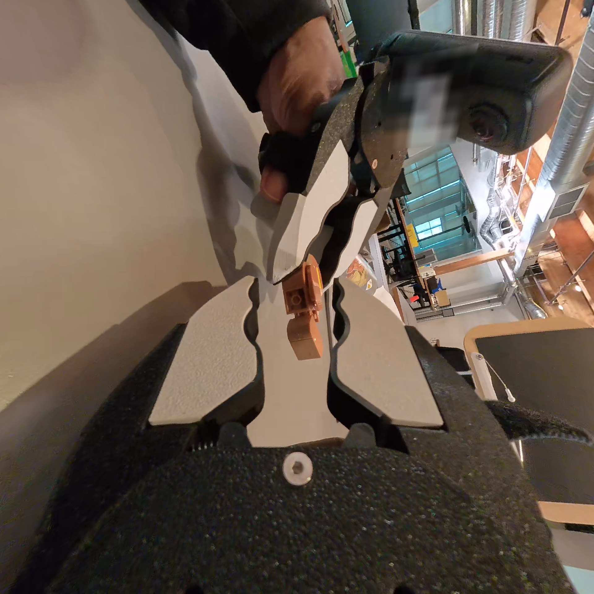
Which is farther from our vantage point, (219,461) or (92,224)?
(92,224)

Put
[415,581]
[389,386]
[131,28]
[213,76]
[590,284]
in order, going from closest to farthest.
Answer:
1. [415,581]
2. [389,386]
3. [131,28]
4. [213,76]
5. [590,284]

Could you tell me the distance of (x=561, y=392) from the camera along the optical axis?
468 millimetres

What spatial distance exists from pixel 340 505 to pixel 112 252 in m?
0.131

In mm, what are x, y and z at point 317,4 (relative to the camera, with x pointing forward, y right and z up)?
(164, 13, 193)

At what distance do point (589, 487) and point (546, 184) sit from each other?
15.045ft

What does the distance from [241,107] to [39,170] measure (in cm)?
22.2

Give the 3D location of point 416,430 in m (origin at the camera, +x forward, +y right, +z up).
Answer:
(0.061, 0.029, -0.033)

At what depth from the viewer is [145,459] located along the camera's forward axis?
54 mm

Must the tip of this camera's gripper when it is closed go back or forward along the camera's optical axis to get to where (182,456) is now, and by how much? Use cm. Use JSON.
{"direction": "back", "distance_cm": 9.3}

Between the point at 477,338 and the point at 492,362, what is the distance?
0.185 ft

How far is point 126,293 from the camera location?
0.116 meters

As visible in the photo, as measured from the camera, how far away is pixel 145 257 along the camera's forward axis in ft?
0.424

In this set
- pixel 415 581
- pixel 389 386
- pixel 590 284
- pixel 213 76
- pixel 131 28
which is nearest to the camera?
pixel 415 581

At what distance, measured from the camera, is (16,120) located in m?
0.099

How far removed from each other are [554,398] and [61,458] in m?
0.694

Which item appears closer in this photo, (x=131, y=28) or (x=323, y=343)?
(x=131, y=28)

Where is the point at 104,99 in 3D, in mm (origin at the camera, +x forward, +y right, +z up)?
(133, -103, 105)

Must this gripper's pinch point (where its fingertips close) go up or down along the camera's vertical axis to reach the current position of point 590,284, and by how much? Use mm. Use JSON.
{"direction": "up", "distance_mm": 193}

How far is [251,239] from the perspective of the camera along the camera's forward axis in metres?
0.214

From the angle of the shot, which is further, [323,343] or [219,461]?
[323,343]

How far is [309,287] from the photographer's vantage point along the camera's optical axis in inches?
6.03

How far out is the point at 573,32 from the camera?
9.865 ft

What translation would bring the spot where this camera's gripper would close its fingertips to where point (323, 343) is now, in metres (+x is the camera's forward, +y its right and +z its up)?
(0.134, 0.030, -0.062)

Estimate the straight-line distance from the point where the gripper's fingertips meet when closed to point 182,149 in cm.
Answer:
12.4

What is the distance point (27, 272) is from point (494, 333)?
0.708 meters

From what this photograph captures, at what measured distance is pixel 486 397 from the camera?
0.498 m
